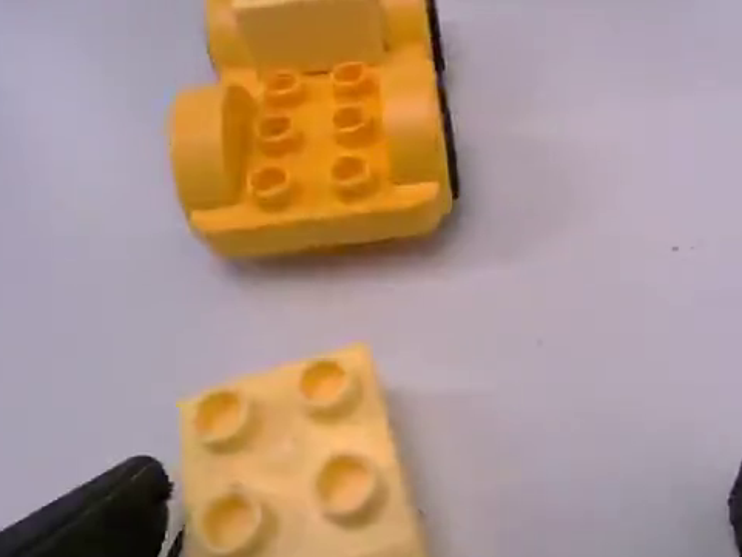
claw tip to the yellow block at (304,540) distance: 2.4 centimeters
